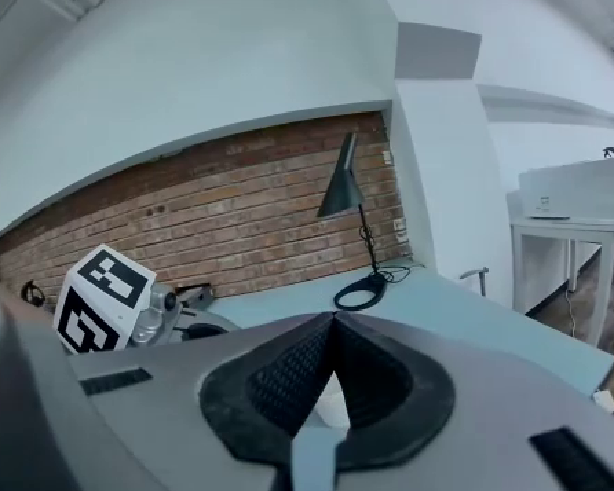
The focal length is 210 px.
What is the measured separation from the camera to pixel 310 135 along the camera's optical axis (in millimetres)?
814

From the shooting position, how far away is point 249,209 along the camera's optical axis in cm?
87.0

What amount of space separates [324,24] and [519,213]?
1.489 meters

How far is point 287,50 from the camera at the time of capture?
2.053ft

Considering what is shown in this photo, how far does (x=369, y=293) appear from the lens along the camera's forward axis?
2.110ft

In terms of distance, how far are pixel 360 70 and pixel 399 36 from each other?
0.718ft

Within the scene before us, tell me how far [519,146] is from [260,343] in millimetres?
1621

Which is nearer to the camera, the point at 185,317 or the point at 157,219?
the point at 185,317

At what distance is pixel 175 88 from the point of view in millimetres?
650

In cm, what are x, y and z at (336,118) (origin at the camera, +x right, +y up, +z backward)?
(12.1, 55.4, -79.9)

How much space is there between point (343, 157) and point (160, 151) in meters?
0.769

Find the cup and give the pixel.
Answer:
(328, 405)

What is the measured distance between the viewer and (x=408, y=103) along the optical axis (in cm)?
60.5

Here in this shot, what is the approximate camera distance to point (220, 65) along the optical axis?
0.636 m

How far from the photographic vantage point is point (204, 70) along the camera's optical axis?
638 millimetres

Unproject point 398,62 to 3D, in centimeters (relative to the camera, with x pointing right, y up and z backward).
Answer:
(32.5, 66.7, -53.5)

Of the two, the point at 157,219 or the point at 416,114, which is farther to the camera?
the point at 157,219

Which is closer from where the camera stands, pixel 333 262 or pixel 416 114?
pixel 416 114
